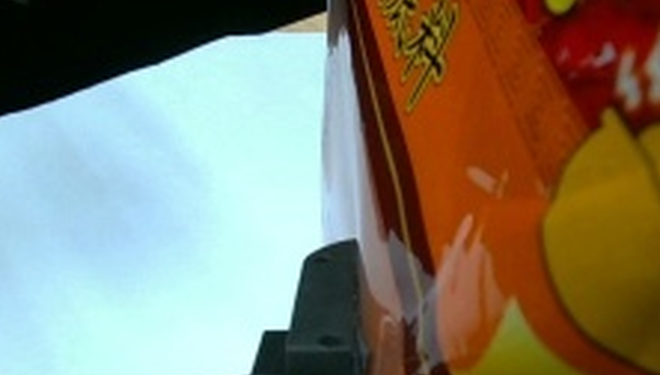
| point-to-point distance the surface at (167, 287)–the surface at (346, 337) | 14.3 inches |
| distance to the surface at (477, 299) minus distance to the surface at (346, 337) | -1.1 inches |
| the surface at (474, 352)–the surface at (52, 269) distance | 17.4 inches |
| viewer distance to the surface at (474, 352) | 2.3 inches |
